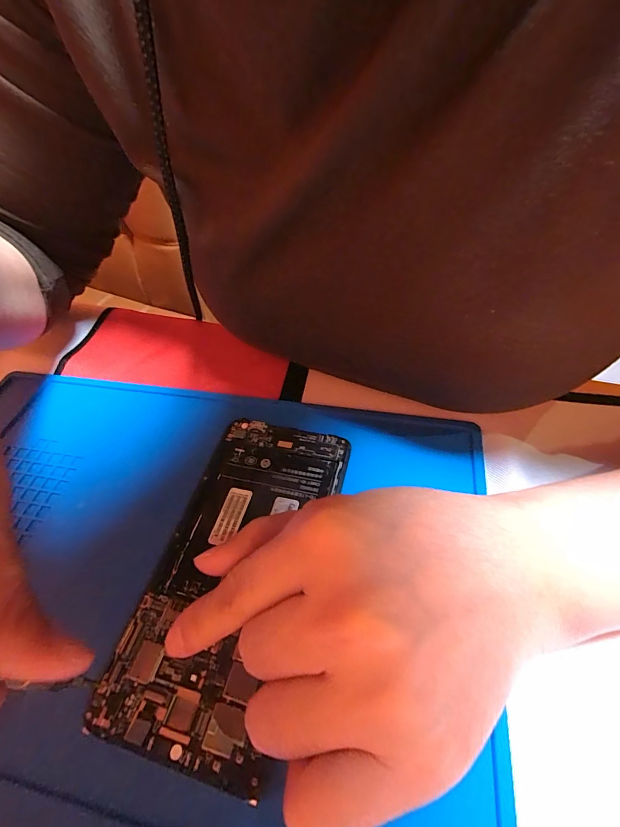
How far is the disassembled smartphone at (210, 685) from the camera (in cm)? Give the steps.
Edge pixels: (320, 432), (169, 768)
Actual size parallel to the image plane ~ 17.0 cm
Apparent size = sqrt((320 - 169)**2 + (768 - 432)**2) = 368 px
Focal length ~ 380 px
Depth = focal length * actual size / apparent size = 380 * 17.0 / 368 = 17.6 cm
